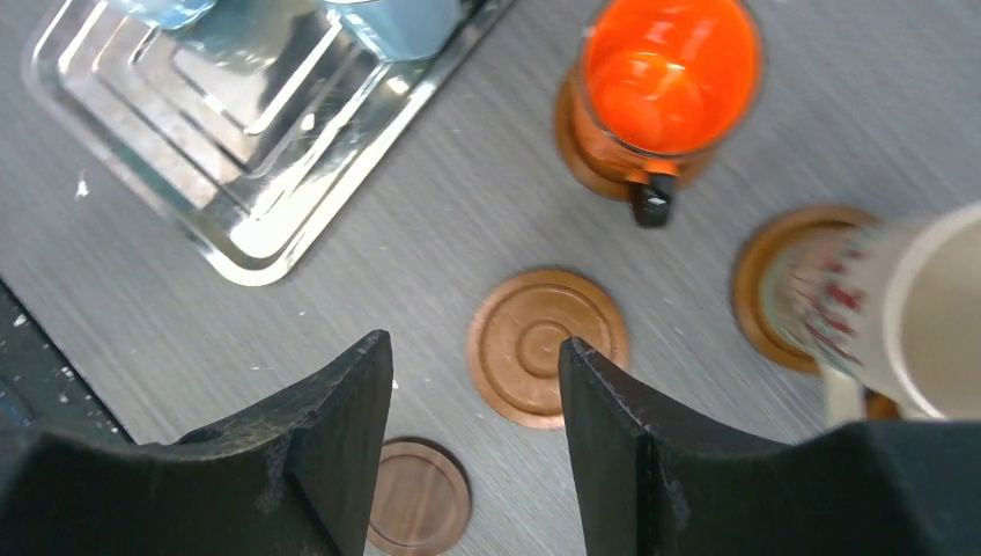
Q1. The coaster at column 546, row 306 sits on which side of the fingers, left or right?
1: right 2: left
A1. 1

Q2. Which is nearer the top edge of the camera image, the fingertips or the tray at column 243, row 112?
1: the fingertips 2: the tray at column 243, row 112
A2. 2

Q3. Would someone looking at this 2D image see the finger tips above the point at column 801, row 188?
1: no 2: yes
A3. 1

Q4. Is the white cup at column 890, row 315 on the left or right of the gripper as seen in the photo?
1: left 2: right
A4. 2

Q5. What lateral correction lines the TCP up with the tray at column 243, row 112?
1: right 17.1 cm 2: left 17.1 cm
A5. 2

